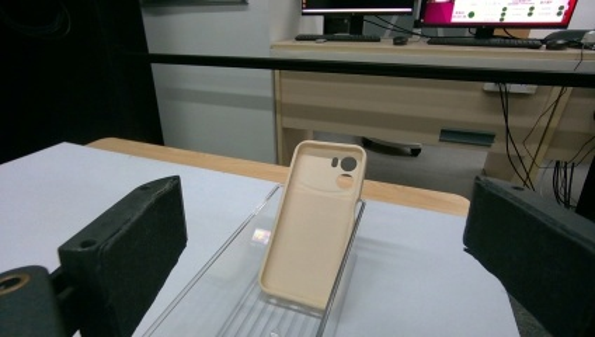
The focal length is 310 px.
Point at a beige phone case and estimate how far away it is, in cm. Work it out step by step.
Position in the image: (313, 229)
Opposite edges: (292, 299), (337, 144)
Size in the image = sqrt((337 - 292)^2 + (299 - 144)^2) = 161 px
Real size ≈ 16.6 cm
Distance = focal length * real size / size in the image = 310 * 16.6 / 161 = 32.0 cm
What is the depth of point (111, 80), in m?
1.419
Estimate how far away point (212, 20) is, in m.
1.457
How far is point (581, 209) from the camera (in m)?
1.043
